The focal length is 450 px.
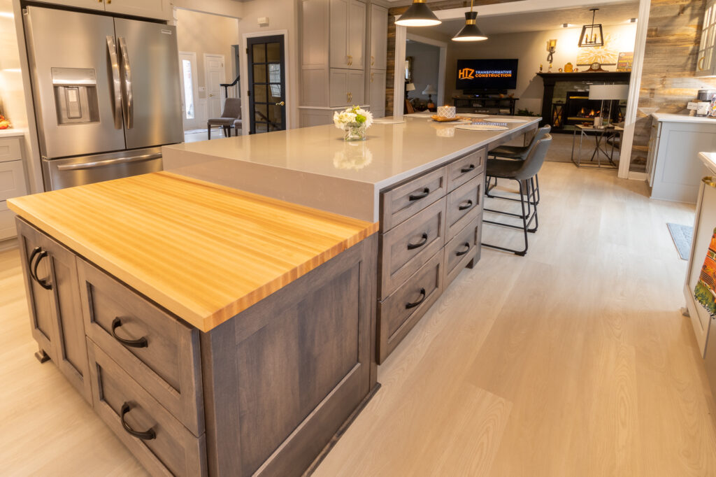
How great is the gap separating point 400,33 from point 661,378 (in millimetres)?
6707

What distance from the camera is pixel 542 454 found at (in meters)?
1.54

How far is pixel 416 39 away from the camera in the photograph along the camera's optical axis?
32.8 ft

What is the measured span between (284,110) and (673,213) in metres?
5.25

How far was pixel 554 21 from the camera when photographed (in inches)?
389

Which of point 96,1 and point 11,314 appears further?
point 96,1

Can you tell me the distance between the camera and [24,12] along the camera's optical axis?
9.58ft

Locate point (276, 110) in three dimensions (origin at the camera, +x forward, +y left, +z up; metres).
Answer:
(7.10, 1.28, 2.02)

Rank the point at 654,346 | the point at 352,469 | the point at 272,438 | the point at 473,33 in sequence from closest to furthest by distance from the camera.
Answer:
the point at 272,438 < the point at 352,469 < the point at 654,346 < the point at 473,33

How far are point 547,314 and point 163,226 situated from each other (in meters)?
2.05

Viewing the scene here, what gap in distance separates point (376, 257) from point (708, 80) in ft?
19.2

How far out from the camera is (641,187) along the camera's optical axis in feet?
18.5

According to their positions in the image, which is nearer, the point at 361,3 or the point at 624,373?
the point at 624,373

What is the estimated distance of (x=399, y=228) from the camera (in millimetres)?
1758

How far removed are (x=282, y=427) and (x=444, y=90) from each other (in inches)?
512

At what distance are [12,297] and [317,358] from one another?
218cm

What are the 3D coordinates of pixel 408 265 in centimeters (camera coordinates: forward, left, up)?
(194, -22, -12)

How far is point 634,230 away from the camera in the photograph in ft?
13.0

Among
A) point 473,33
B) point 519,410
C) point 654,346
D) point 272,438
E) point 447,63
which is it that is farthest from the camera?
point 447,63

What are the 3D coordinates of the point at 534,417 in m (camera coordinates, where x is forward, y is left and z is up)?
(1.71, -0.67, -0.68)

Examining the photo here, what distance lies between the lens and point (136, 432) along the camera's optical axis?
1237 millimetres

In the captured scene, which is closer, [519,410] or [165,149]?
[519,410]

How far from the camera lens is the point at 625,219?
14.0 ft
